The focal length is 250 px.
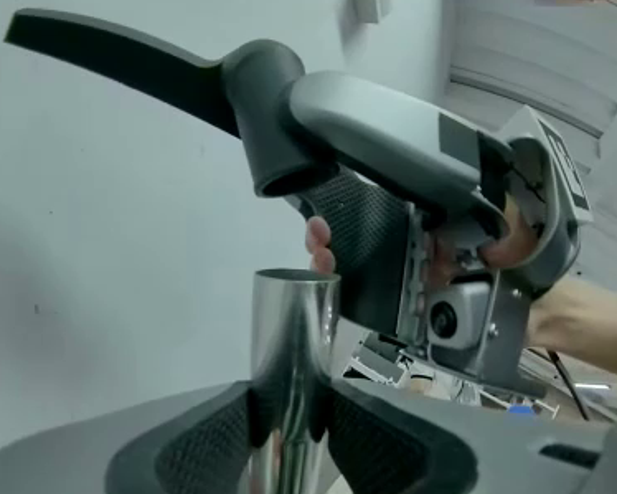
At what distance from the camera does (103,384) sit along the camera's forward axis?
0.233m

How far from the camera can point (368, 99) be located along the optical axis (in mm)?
83

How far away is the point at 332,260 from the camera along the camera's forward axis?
0.439 ft

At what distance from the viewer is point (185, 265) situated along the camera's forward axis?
30.2 centimetres

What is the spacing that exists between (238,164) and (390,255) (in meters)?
0.252

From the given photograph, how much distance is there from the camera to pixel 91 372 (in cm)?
21.6

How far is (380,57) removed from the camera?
525mm

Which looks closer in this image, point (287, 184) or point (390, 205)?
point (287, 184)

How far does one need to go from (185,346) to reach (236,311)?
0.389 feet

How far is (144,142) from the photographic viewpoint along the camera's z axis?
20.1 cm

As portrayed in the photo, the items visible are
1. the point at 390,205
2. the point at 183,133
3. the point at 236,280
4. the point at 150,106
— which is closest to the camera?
the point at 390,205

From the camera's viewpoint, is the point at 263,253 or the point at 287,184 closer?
the point at 287,184

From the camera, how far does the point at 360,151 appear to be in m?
0.090

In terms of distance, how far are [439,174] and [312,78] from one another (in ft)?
0.187

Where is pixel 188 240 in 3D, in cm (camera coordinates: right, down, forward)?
(-15.0, -1.0, 29.3)

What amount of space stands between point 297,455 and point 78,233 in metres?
0.245

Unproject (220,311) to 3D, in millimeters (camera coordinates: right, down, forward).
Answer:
(-152, 110, 403)

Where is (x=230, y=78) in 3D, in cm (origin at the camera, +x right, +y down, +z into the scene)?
(-3.2, -7.2, 9.3)

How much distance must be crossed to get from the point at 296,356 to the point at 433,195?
0.085m

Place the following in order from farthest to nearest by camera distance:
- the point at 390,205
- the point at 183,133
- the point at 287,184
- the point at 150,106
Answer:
the point at 183,133
the point at 150,106
the point at 390,205
the point at 287,184

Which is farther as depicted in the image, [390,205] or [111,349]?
[111,349]

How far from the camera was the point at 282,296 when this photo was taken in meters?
0.089

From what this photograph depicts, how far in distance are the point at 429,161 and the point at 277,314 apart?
78 millimetres
